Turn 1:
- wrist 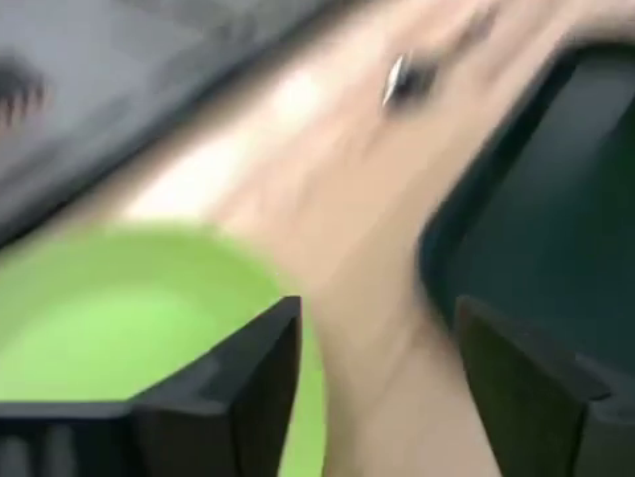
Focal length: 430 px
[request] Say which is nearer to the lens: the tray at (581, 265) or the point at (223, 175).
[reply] the tray at (581, 265)
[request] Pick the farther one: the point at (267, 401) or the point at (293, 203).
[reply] That's the point at (293, 203).
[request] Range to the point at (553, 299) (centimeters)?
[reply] Depth: 23.7 centimetres.
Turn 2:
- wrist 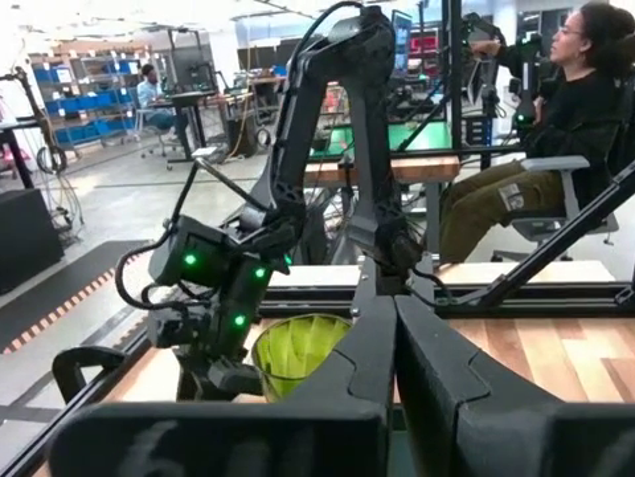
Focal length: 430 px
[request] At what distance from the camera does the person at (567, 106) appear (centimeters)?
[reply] The camera is 153.9 centimetres from the person at (567, 106).
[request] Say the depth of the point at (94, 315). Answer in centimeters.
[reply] Its depth is about 249.9 centimetres.
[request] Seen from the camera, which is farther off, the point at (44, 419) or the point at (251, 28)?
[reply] Farther: the point at (251, 28)
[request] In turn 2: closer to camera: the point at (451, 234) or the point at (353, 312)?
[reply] The point at (353, 312).
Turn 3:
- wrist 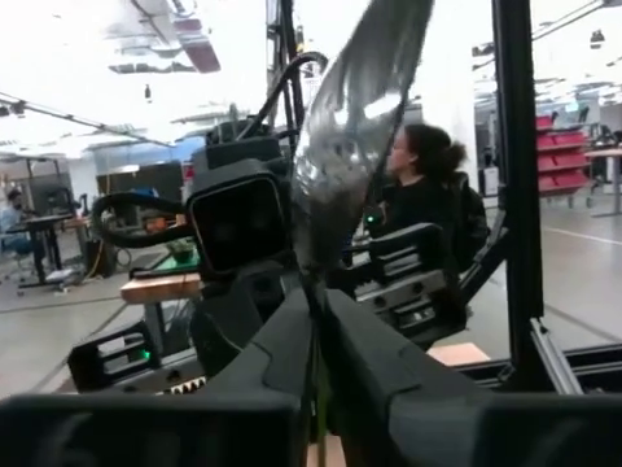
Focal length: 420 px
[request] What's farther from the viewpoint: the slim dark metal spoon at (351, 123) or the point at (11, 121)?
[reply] The point at (11, 121) is further.
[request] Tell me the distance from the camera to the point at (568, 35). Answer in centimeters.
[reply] Looks like 508.9 centimetres.
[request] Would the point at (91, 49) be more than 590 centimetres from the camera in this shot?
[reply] no
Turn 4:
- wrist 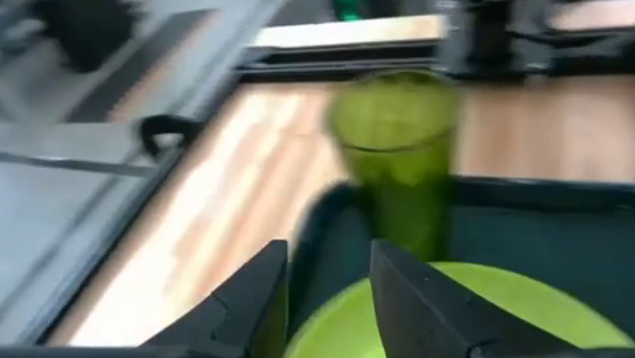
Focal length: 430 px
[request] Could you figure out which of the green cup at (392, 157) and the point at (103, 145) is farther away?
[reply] The point at (103, 145) is further.
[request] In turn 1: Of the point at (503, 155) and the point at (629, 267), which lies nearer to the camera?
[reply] Should be the point at (629, 267).
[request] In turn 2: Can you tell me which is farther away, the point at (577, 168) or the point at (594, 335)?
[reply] The point at (577, 168) is more distant.
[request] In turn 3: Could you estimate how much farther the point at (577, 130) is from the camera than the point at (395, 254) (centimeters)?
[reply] Just about 522.8 centimetres.
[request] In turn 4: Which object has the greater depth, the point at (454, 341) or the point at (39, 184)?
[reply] The point at (39, 184) is further away.
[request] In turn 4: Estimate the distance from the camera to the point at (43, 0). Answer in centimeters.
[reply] The point at (43, 0) sits about 271.0 centimetres away.
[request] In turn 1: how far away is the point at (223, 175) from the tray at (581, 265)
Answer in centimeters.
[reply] Somewhere around 24.8 centimetres.
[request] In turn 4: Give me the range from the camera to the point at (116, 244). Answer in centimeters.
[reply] 47.2 centimetres.
